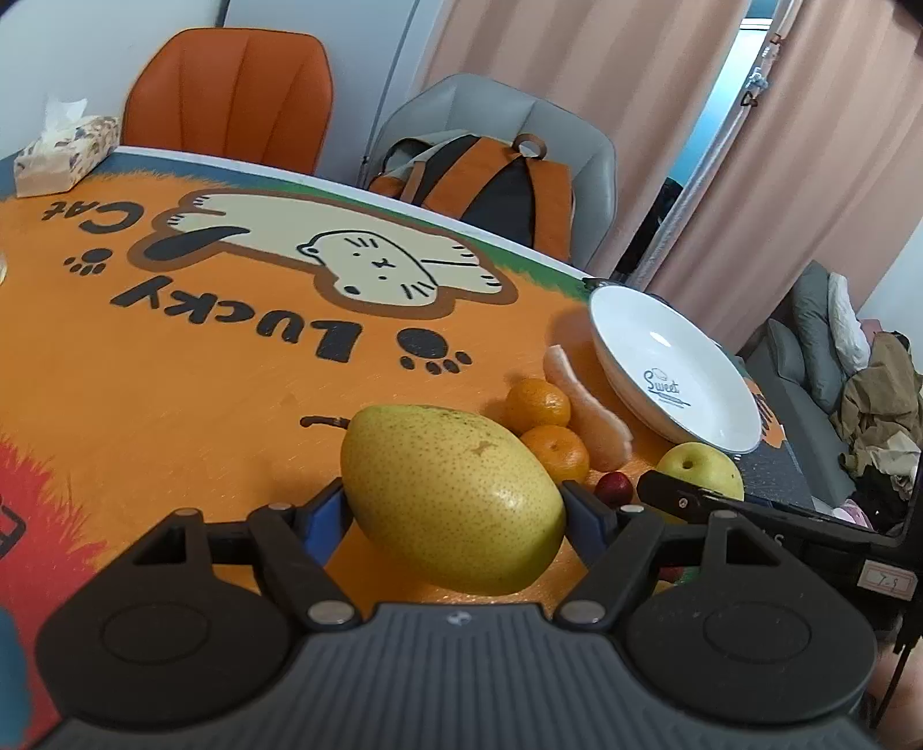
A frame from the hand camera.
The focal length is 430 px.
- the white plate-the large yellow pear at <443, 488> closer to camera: large yellow pear
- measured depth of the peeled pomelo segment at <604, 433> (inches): 10
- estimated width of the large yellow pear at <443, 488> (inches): 2
